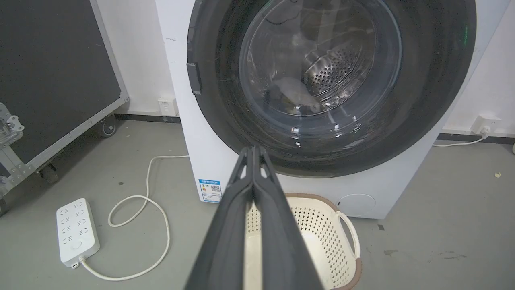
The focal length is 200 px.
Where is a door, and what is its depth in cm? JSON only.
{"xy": [434, 80], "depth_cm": 32.6}
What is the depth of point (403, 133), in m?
0.382
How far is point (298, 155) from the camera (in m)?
0.466
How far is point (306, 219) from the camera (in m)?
0.589
